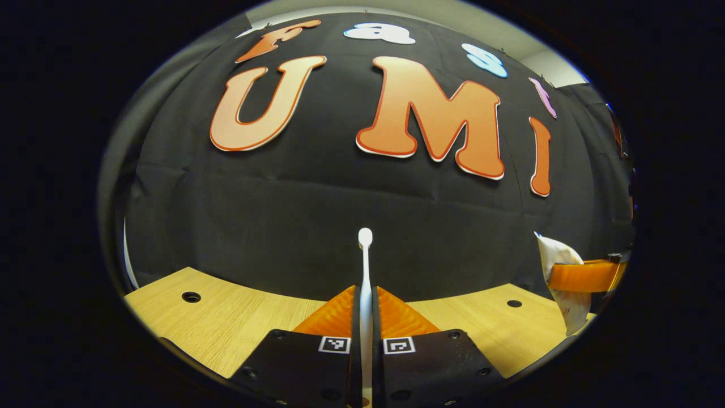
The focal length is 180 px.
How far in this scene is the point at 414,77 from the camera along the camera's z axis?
1.139 feet

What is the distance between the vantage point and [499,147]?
1.273 ft

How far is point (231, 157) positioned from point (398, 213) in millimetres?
417

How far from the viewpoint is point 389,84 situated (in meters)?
0.342

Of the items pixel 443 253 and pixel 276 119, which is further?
pixel 443 253

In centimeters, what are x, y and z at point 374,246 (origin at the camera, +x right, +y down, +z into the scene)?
(2.7, 10.1, 38.7)

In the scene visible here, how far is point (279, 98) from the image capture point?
32.8 centimetres

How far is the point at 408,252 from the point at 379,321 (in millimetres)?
336

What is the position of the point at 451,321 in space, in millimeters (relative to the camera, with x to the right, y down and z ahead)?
(224, 327, 326)

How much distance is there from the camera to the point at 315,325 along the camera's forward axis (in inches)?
2.90

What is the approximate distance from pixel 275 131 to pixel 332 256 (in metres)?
0.342

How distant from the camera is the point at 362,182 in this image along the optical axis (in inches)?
14.45

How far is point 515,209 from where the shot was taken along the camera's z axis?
15.96 inches

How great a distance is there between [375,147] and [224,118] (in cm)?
40.9

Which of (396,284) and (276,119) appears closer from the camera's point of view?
(276,119)

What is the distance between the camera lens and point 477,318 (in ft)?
1.031
